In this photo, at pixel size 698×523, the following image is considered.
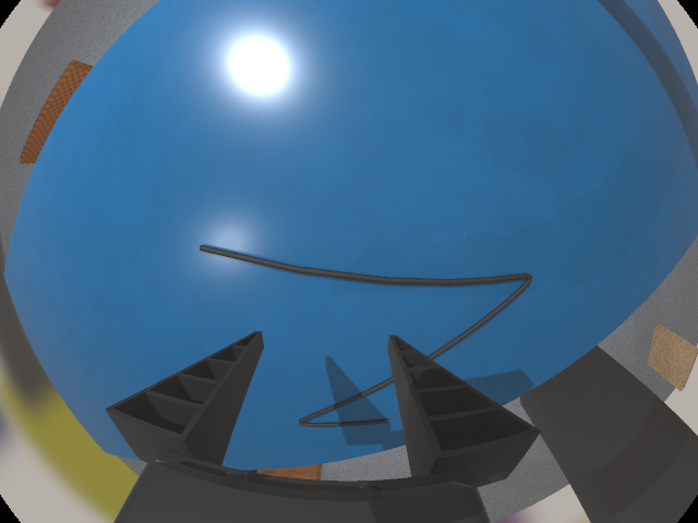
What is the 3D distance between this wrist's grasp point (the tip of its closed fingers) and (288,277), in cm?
6.9

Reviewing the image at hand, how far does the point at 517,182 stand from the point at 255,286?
21.5cm

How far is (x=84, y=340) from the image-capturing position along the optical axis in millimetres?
229

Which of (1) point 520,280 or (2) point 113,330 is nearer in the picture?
(1) point 520,280

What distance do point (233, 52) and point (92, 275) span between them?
11.09 inches

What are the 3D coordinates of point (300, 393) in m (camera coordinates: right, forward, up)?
(-0.044, 0.215, -0.121)

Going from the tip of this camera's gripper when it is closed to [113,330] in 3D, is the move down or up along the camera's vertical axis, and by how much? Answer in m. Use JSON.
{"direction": "down", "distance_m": 0.040}

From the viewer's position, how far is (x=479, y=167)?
0.162 m

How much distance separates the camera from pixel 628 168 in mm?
146

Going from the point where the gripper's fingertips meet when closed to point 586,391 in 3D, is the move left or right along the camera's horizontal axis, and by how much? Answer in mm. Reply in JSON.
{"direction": "right", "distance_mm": 1211}

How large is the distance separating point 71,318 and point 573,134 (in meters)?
0.639

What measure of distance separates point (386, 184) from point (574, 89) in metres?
0.208

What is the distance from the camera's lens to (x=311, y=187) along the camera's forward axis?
17.1cm

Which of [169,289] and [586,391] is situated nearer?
[169,289]

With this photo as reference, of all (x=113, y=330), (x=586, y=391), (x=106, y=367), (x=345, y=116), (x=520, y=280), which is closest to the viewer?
(x=345, y=116)

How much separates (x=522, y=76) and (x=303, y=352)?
11.49 inches

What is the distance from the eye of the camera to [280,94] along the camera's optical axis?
15.5cm

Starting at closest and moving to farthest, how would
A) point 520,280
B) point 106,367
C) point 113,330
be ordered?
point 520,280, point 113,330, point 106,367

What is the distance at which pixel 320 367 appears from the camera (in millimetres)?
207

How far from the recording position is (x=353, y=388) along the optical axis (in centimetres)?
21.1

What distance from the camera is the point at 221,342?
206 millimetres

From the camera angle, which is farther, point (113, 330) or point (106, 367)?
point (106, 367)

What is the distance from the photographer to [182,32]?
0.447 ft

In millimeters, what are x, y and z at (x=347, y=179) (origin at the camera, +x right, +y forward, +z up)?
(-1, 169, 55)

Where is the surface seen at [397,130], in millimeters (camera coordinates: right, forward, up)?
(33, 159, 89)

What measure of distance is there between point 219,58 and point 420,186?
190mm

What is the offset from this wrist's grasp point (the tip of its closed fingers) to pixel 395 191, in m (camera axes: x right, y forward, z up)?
(0.044, 0.035, 0.091)
